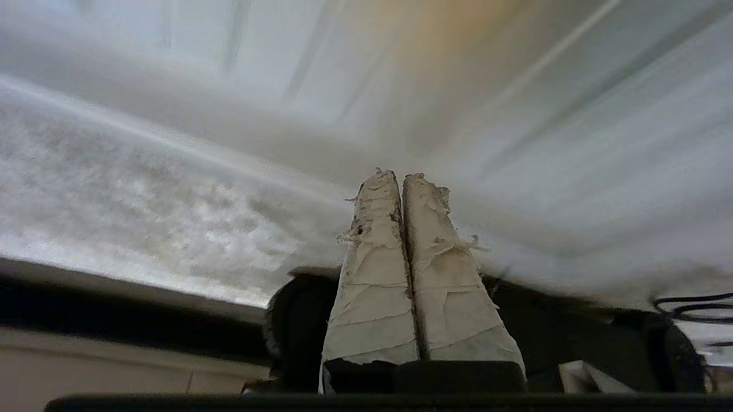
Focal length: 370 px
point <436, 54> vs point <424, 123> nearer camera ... Point <436, 54>
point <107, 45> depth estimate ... 20.1 centimetres
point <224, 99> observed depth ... 23.0 centimetres
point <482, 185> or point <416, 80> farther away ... Point <482, 185>
